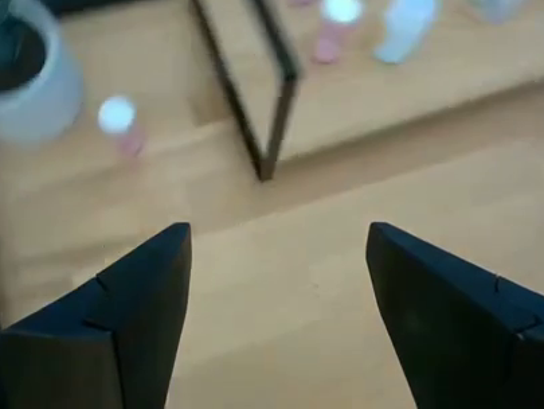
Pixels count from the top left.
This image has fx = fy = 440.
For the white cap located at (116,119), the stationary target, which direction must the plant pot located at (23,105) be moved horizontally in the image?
right
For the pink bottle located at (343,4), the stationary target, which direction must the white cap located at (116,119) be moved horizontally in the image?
right
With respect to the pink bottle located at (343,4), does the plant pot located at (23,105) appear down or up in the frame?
down
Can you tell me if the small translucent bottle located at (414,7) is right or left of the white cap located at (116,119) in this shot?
right
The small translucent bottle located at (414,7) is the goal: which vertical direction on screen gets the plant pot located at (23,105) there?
up
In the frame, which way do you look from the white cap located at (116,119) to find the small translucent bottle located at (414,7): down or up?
up
